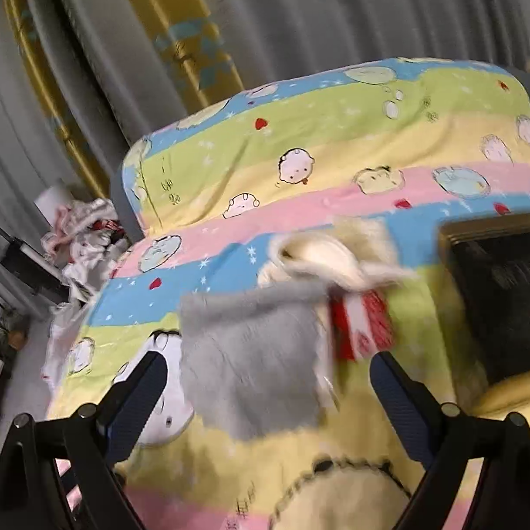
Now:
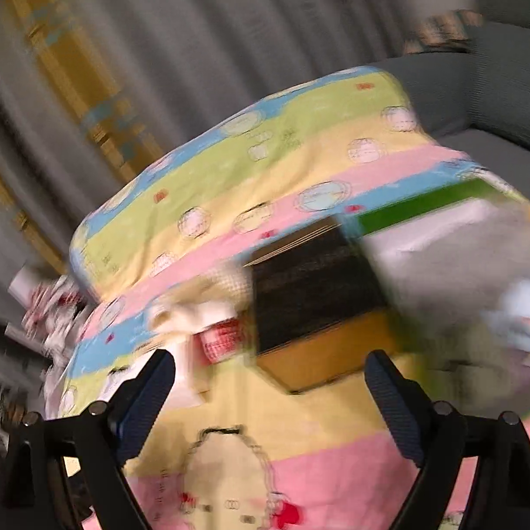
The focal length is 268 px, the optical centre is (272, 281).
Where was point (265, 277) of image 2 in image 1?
[489, 265]
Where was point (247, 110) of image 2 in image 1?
[374, 64]
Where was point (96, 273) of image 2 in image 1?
[144, 201]
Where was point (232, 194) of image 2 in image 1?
[351, 145]
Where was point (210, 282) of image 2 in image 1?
[365, 239]
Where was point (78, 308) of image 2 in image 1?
[113, 239]
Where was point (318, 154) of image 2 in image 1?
[453, 135]
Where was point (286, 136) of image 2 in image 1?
[424, 104]
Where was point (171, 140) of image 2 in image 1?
[262, 76]
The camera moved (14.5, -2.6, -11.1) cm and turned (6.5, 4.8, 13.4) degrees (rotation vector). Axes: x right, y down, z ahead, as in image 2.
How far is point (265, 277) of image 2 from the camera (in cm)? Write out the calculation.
Same point in image 1: (489, 265)
Lens distortion: too large to triangulate
Depth by eye ≈ 26.7 cm
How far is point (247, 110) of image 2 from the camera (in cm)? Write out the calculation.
Same point in image 1: (374, 64)
Lens distortion: too large to triangulate
Depth by eye ≈ 60.1 cm
